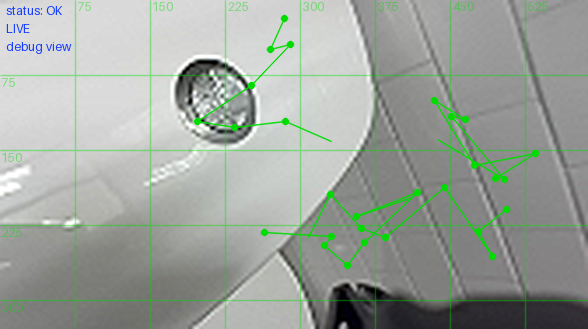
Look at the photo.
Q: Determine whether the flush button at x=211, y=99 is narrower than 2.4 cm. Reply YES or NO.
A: NO.
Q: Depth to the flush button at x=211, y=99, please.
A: 20.4 cm.
